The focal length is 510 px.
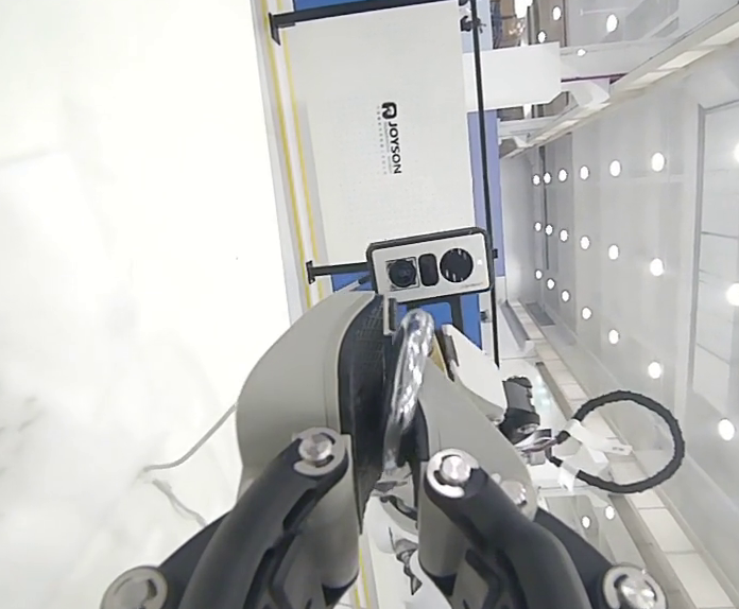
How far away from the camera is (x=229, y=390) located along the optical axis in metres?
0.506

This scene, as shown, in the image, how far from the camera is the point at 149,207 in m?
0.383

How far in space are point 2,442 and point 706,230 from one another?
6049mm

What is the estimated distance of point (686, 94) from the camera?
16.984ft

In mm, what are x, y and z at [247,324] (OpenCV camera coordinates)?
(-133, 22, 566)

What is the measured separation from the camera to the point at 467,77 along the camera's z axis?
2.504 metres

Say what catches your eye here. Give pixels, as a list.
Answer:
- silver ring [406,378]

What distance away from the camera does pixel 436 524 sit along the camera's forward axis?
0.284 feet

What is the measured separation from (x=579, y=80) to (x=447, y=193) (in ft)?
14.246

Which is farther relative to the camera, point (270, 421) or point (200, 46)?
point (200, 46)

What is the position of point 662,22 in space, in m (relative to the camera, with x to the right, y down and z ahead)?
(2.946, -2.854, 5.058)

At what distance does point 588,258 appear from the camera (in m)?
7.158

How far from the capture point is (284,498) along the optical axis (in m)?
0.083

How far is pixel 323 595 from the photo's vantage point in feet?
0.305

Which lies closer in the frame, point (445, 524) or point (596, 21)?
point (445, 524)

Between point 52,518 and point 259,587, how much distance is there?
10.16 inches

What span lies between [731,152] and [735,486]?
3.300 m

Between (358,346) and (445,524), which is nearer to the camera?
(445,524)
